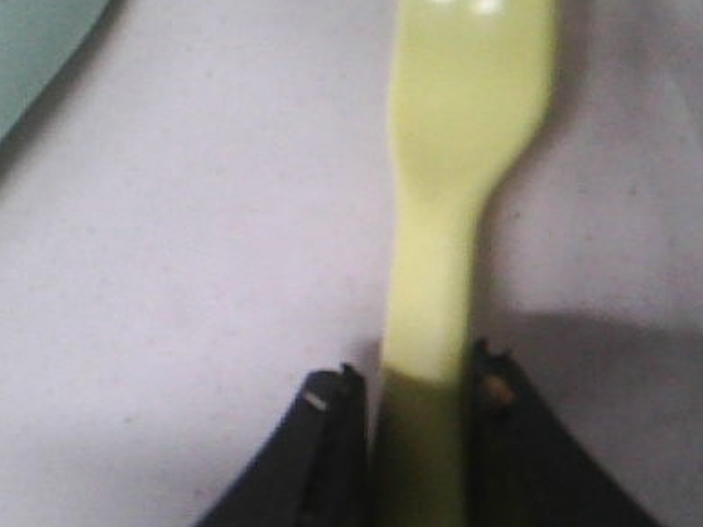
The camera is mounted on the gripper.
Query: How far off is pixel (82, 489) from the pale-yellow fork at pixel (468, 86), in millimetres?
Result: 85 mm
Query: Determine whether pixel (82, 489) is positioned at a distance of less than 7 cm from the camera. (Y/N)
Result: N
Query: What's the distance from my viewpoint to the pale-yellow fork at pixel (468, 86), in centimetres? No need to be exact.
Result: 12 cm
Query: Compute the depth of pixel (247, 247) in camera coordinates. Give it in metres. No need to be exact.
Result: 0.14 m
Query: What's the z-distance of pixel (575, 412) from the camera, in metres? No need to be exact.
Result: 0.13 m
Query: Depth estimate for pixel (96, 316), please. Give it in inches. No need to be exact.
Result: 6 in
